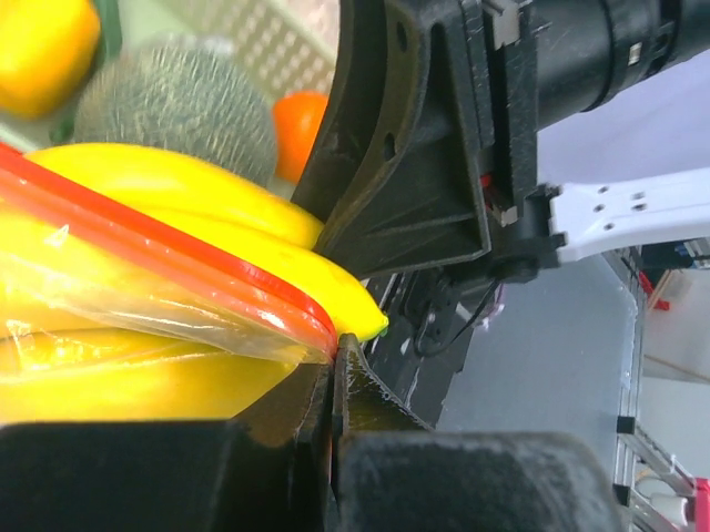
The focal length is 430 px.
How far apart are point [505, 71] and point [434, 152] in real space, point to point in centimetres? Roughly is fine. 3
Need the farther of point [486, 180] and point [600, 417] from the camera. point [600, 417]
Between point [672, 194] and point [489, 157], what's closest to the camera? point [489, 157]
